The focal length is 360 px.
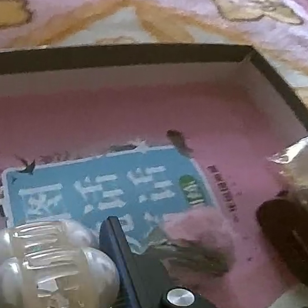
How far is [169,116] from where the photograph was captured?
0.870 ft

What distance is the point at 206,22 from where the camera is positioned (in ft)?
1.255

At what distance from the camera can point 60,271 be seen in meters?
0.082

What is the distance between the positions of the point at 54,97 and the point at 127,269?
0.570 feet

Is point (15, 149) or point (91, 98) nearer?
point (15, 149)

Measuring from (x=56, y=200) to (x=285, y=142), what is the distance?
0.188 metres

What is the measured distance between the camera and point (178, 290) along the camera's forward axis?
8.7 cm

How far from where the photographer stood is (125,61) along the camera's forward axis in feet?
0.842

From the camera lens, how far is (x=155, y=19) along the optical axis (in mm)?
354

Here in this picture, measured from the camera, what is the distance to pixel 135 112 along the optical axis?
0.841 feet

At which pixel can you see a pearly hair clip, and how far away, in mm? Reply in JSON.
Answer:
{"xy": [49, 274], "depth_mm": 80}

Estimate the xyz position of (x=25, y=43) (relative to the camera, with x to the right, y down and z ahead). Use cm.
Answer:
(-10.1, -9.1, 27.3)

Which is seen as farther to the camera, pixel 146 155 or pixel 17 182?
pixel 146 155

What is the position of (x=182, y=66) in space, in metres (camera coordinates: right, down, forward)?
(0.025, -0.068, 0.282)

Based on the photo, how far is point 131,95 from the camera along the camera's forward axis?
265 millimetres

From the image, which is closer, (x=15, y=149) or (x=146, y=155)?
(x=15, y=149)

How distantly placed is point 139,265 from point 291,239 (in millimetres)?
149

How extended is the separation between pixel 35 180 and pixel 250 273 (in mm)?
138
